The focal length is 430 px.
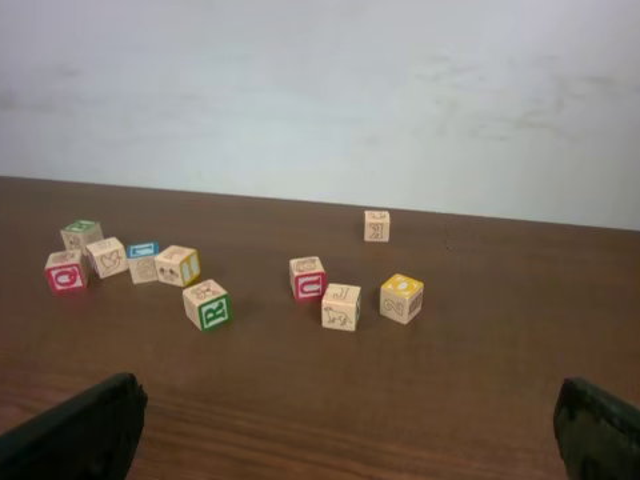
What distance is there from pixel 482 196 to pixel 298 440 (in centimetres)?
42.9

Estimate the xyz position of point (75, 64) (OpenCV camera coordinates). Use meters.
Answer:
(-0.350, -0.251, 0.637)

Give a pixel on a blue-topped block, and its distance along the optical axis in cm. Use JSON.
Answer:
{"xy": [142, 254], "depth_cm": 45.4}

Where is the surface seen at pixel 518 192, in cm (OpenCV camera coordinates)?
(27.1, -6.5, 57.3)

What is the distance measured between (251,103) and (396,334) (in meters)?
0.386

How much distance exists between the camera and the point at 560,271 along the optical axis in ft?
1.543

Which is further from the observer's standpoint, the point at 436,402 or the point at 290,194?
the point at 290,194

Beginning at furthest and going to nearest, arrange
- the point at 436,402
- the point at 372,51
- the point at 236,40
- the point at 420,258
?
1. the point at 236,40
2. the point at 372,51
3. the point at 420,258
4. the point at 436,402

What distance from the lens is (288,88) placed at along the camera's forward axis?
0.581 m

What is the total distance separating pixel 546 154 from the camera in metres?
0.541

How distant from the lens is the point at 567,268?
476mm

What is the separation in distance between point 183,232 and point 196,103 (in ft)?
0.633

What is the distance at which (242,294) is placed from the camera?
44.4cm

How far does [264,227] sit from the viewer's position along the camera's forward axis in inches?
22.76

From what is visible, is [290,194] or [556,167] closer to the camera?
[556,167]

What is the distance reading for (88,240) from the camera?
1.685 feet

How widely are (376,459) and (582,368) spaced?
19.2 cm

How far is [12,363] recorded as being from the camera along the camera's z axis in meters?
0.361
